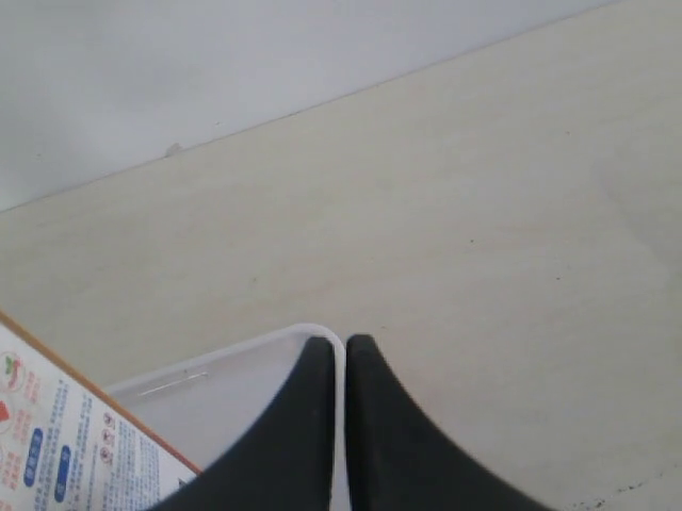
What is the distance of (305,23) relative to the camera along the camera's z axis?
0.479 m

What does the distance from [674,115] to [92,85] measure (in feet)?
1.611

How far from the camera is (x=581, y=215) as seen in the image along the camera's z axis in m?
0.318

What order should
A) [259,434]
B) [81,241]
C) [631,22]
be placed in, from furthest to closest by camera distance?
[81,241] → [631,22] → [259,434]

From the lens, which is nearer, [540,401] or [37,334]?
[540,401]

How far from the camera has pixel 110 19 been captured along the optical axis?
1.535ft

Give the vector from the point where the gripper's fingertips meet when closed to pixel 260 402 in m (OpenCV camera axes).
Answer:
(-0.044, 0.063, 0.179)

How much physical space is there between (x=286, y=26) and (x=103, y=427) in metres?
0.395

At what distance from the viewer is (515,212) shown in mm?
339

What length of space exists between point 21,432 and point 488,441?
186mm

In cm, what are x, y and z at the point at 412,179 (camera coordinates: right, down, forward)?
(5.6, -4.3, 40.1)

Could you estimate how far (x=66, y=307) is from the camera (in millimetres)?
436

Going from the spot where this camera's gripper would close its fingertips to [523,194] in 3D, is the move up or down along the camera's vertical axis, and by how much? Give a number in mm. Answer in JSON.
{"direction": "up", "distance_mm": 59}

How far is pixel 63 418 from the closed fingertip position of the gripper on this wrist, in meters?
0.098

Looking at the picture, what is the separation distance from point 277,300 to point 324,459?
288 mm

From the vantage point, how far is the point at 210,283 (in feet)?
1.294

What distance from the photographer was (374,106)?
0.503 meters

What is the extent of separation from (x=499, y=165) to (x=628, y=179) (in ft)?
0.273

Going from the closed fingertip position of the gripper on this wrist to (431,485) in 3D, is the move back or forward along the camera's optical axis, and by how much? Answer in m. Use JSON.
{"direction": "back", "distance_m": 0.057}

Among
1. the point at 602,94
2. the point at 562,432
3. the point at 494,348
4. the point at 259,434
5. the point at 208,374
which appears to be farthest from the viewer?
the point at 602,94

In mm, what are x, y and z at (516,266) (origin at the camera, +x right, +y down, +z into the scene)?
(103, 18, 307)

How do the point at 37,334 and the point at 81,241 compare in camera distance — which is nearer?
the point at 37,334

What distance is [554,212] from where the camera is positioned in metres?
0.327

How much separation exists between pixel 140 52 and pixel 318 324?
32.6 centimetres

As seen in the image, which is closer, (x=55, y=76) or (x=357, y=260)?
(x=357, y=260)

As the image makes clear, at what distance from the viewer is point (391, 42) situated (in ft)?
1.628

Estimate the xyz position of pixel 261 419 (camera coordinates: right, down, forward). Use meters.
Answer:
(-0.012, 0.029, 0.082)
